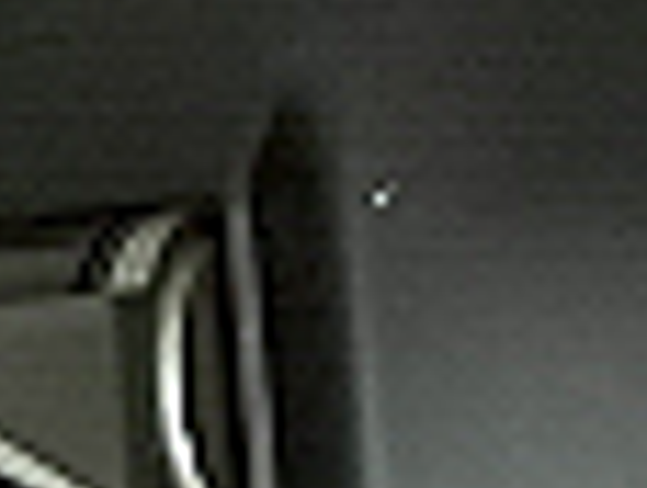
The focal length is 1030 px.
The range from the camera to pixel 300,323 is 406 mm.
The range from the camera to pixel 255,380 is 385 mm.
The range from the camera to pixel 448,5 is 414 mm.
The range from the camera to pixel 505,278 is 396 mm.
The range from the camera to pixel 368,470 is 396 mm.
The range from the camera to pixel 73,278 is 368 mm.
